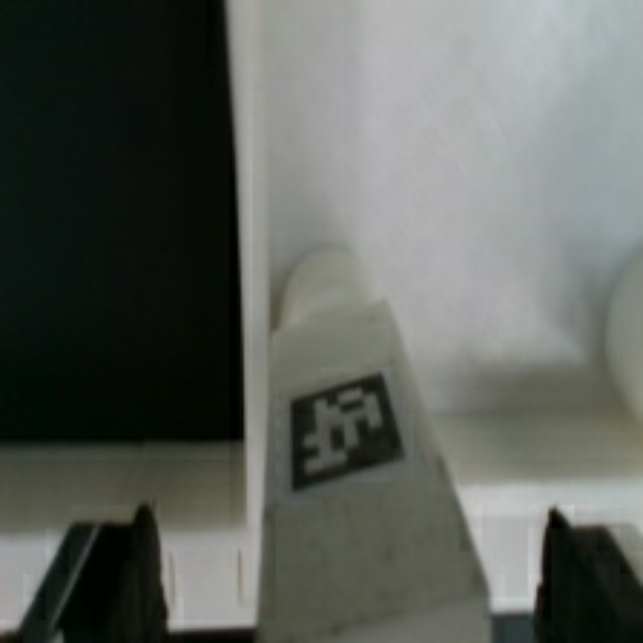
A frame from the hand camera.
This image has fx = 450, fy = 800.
- Given 2 in, is the point at (251,322) nearer the camera than that? Yes or no?
= no
- What's the range from the camera to the point at (400,592), in inches?
= 2.7
- Give me the depth of the point at (627,38). Measure in inches.
= 5.6
- The point at (282,575) closer than the point at (90,133)? Yes or no?
= yes
- Checking: how far is the point at (90,133) from the point at (483,535), in inches?
= 5.5
- Check whether the distance from the camera to the point at (483,535) is below 4 in. Yes or no?
= no
- The point at (93,469) — depth, in inches?
= 6.0
